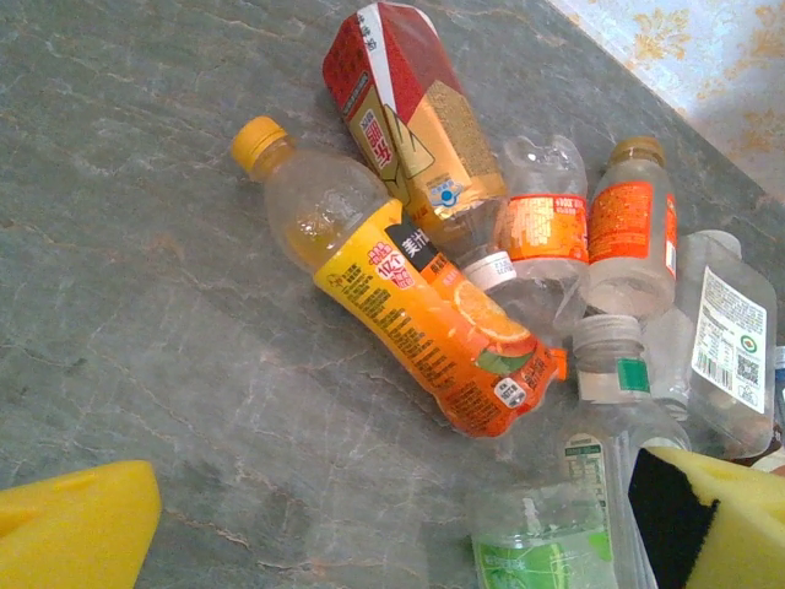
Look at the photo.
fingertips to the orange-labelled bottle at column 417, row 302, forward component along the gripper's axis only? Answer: ~140mm
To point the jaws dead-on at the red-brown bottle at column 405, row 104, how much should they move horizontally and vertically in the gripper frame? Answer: 6mm right, then 51mm up
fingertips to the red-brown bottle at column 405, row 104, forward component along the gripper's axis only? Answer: ~220mm
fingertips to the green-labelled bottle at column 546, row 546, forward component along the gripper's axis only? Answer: ~75mm
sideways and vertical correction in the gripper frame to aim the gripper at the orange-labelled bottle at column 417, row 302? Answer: 12mm right, then 33mm down
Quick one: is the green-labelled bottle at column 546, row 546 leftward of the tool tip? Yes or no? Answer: No
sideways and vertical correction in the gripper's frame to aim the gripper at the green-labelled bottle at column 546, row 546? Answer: 69mm right, then 121mm down
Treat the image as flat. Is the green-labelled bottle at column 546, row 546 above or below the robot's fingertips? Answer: Below
